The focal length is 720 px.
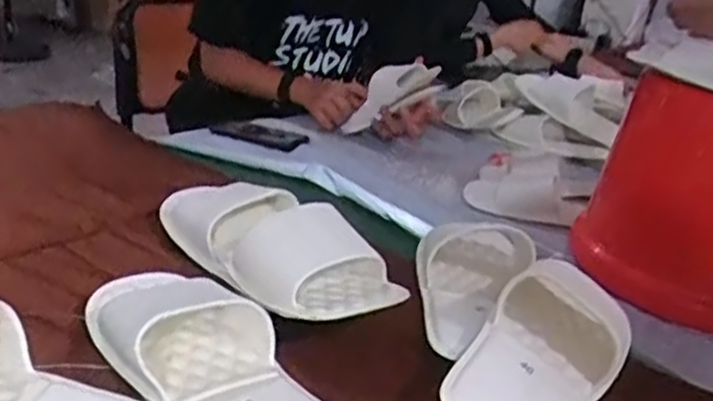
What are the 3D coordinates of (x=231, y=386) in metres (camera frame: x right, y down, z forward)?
(-0.079, 0.117, 0.456)

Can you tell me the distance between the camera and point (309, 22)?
5.052ft

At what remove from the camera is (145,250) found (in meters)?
0.630

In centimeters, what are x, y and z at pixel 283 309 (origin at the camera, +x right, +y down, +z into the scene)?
(-5.3, 7.9, 52.0)

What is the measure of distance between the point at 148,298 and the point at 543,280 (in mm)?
305

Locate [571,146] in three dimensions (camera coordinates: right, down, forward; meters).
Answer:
(0.404, -0.102, 1.365)

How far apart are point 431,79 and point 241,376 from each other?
0.903 m

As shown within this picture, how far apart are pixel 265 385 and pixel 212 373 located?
37 mm

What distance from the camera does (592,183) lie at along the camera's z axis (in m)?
1.199

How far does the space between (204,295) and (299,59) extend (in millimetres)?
1131

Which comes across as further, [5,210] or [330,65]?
[330,65]

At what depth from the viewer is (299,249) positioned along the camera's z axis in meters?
0.582

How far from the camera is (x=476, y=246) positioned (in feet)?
2.277

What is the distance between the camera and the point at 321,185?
1047mm

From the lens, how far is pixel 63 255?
2.008 feet

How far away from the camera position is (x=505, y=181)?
1080mm

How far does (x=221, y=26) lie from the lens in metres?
1.548

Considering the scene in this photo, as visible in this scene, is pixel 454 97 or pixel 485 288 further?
pixel 454 97

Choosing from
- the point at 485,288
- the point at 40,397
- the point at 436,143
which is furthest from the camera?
the point at 436,143

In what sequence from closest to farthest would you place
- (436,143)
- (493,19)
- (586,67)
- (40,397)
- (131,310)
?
(40,397), (131,310), (436,143), (586,67), (493,19)

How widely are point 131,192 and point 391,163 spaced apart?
49.2 centimetres

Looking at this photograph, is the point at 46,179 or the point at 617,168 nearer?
the point at 46,179

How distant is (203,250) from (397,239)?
0.387 meters
